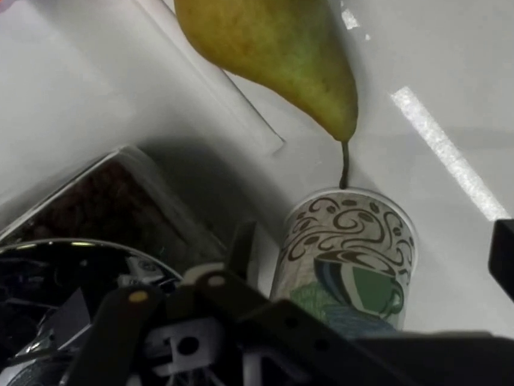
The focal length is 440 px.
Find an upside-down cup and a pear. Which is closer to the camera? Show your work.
Upside-down cup: pixel (351, 246), depth ~ 22.2 cm
Pear: pixel (266, 41), depth ~ 17.9 cm
Depths: 17.9 < 22.2
Closer to the camera: pear
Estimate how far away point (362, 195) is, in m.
0.259
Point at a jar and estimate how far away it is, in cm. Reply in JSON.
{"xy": [105, 222], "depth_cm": 19.1}
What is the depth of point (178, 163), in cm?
28.1
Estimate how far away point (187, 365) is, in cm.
11.4
